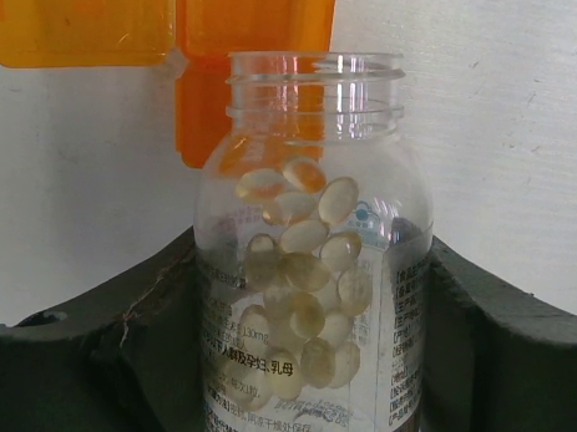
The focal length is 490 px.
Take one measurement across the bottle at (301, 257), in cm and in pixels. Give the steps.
Actual size ≈ 4.8 cm
Endpoints: (198, 257), (425, 257)
Apparent size = 425 − 198 = 227 px
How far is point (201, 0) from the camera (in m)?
0.120
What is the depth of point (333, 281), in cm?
9.3
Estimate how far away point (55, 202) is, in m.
0.160
